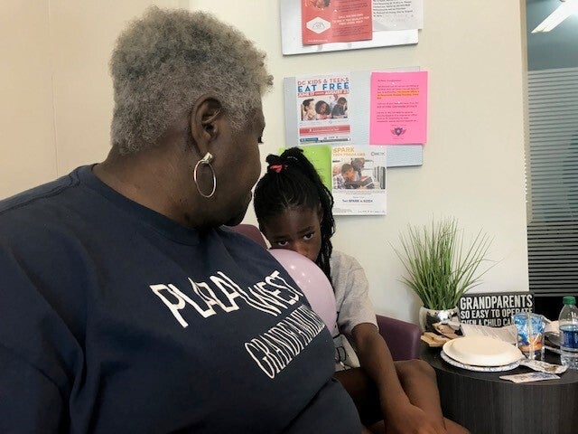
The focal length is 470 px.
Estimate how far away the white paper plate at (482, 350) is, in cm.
150.7
